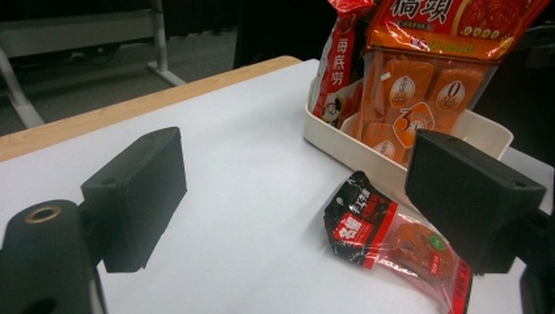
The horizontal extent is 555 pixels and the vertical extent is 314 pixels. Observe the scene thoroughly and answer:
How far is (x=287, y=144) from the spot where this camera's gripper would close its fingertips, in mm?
302

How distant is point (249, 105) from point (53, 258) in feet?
1.445

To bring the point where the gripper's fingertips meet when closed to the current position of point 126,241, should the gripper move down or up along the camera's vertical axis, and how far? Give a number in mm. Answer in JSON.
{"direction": "down", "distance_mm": 24}

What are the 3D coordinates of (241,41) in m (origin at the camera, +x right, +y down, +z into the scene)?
(-0.192, -0.623, 1.518)

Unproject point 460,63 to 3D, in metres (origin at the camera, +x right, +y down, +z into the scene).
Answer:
(0.210, -0.108, 0.325)

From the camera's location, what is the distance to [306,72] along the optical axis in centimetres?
62.9

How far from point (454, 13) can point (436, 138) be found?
28.8 cm

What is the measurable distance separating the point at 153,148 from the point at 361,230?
0.263 m

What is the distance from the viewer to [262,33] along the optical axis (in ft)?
5.037

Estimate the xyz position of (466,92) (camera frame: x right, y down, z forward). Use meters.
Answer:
(0.228, -0.079, 0.340)

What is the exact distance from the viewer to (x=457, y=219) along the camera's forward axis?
7.9 centimetres

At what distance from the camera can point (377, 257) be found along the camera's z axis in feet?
0.893

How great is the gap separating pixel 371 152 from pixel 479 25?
178mm

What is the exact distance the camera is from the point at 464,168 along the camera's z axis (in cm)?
7.7

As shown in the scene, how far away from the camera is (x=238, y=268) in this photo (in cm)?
25.5

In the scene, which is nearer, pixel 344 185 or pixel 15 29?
pixel 344 185

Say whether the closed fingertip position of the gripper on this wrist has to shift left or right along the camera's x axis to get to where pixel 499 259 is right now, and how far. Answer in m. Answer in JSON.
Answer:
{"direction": "right", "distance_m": 0.051}

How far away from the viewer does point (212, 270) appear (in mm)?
250

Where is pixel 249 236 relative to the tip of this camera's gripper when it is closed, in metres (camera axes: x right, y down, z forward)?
(-0.033, 0.083, 0.175)

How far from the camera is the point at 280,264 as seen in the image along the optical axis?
26.5cm

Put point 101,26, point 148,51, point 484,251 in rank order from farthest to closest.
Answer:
point 148,51 → point 101,26 → point 484,251

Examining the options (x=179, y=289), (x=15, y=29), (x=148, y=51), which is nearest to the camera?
(x=179, y=289)

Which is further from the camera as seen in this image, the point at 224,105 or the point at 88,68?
the point at 88,68

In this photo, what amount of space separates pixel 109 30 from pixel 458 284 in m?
1.829

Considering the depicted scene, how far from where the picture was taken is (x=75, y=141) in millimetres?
341

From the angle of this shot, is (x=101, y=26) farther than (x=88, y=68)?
No

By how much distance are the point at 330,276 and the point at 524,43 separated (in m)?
0.386
